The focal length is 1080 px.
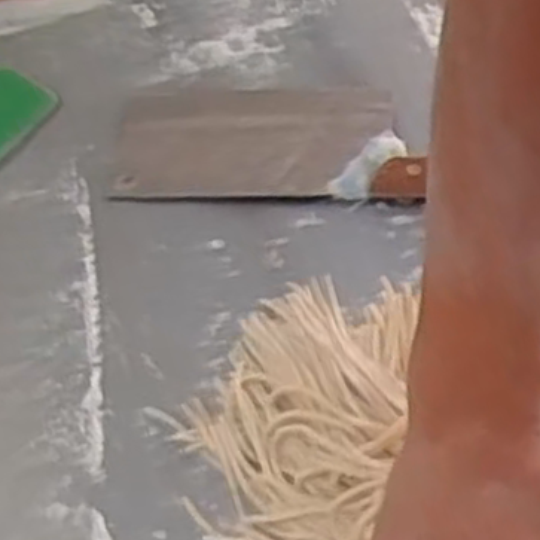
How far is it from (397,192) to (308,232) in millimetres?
64

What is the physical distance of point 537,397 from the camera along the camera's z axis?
46.0cm

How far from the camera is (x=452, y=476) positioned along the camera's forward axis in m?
0.472

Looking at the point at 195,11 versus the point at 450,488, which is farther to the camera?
the point at 195,11

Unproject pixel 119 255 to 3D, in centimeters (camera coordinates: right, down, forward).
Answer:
(-9.6, -1.0, 72.1)

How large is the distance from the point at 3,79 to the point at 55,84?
39mm

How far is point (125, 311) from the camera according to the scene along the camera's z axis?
2.289 feet

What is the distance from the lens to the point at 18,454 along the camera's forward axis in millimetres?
660

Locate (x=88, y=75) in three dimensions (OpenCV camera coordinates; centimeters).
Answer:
(-12.8, -14.0, 79.3)

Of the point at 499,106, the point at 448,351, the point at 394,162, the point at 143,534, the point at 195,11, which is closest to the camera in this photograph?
the point at 499,106

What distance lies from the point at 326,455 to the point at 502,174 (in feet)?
0.793

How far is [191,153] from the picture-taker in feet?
2.449

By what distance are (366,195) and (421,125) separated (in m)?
0.060

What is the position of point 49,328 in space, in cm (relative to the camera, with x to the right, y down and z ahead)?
(-13.5, 3.5, 70.3)

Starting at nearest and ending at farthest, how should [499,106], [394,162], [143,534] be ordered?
1. [499,106]
2. [143,534]
3. [394,162]

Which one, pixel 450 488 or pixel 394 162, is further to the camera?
pixel 394 162

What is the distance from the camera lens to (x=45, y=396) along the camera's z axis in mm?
679

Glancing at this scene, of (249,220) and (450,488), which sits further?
(249,220)

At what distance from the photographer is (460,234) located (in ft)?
1.423

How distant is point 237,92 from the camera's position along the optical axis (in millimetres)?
768

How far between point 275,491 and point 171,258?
17.9 centimetres

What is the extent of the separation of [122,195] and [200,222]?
0.061 m

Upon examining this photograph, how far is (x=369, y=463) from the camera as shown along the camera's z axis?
1.943 feet
